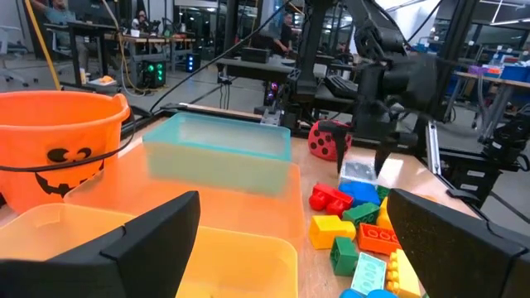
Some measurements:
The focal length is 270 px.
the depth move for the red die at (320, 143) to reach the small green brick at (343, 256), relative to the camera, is closer
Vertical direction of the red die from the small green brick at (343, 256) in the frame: up
